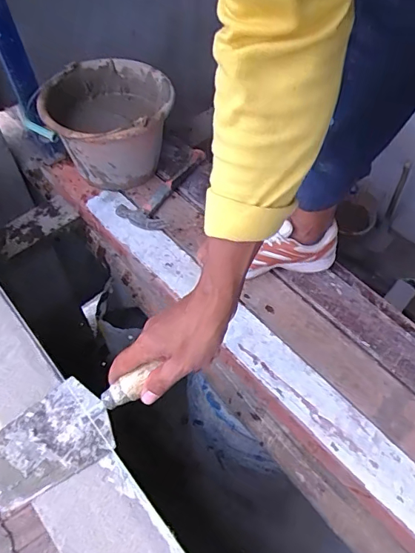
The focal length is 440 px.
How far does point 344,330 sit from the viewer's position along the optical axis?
0.84 meters

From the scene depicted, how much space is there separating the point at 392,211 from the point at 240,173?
2.11 meters

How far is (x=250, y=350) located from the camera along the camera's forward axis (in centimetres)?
80.2

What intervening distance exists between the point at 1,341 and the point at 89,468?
0.699 feet

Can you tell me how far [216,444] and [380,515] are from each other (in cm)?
50.8

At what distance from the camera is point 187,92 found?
1.40 m

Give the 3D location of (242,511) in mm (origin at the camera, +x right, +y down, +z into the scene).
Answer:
(142, 949, 1761)

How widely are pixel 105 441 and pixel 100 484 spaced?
4.5 cm

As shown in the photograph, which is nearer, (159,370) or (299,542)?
(159,370)

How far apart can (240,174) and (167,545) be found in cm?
38.6

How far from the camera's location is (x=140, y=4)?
46.60 inches

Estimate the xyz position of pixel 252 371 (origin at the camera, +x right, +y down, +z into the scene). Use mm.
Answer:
(80, 170, 777)

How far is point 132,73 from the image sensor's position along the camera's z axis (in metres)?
1.03

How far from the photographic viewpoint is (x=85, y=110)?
3.306 ft

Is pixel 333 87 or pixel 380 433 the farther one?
pixel 380 433

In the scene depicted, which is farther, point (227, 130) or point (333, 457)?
point (333, 457)

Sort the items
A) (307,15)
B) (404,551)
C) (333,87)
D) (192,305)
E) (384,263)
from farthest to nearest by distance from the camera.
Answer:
(384,263) → (404,551) → (192,305) → (333,87) → (307,15)

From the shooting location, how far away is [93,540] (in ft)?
1.51

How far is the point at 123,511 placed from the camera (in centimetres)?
47.6

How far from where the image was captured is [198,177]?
3.441 ft

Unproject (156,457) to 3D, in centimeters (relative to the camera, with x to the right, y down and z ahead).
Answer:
(-21.4, 76.3, 183.4)

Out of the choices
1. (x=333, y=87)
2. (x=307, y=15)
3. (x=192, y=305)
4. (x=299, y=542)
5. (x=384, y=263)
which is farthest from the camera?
(x=384, y=263)

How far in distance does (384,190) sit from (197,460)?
60.52 inches
